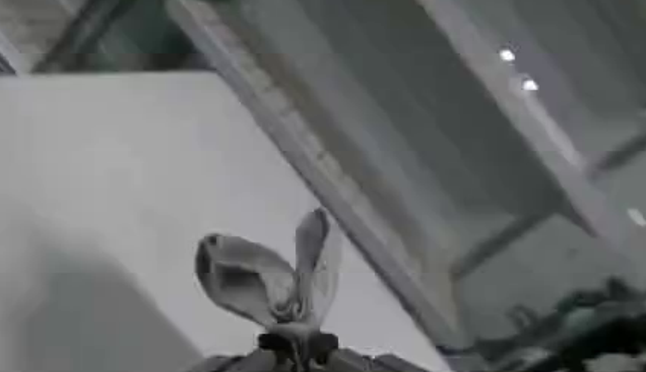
1. Where along the depth axis is pixel (x=63, y=127), counting from the camera? In cm, please. A rough figure will do.
32
2. So how far is pixel (x=523, y=122) from pixel (x=390, y=70)? In cm, please. A rough figure will do.
43
3. I'm trying to figure out if pixel (x=523, y=122) or pixel (x=358, y=165) is closer to the camera. Which?
pixel (x=523, y=122)
4. Camera-to-pixel (x=390, y=70) range? In cm, please. A rough figure will do.
130
5. Between pixel (x=63, y=127) and pixel (x=642, y=73), what's the distance? In cm, please. A rough figure will do.
134
